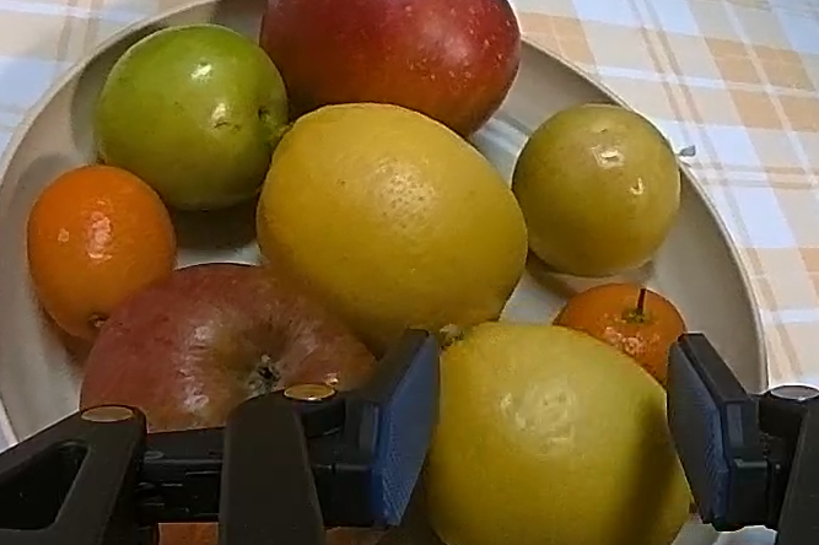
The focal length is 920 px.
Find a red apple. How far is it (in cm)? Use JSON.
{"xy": [391, 31], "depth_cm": 21.8}
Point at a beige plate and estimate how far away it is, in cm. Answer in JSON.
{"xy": [710, 252], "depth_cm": 25.9}
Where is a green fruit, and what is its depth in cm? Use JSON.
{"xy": [190, 111], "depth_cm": 19.8}
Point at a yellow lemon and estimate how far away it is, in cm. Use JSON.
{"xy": [556, 454], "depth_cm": 14.9}
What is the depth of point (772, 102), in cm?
35.9
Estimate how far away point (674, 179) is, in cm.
24.8
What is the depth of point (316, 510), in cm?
7.9
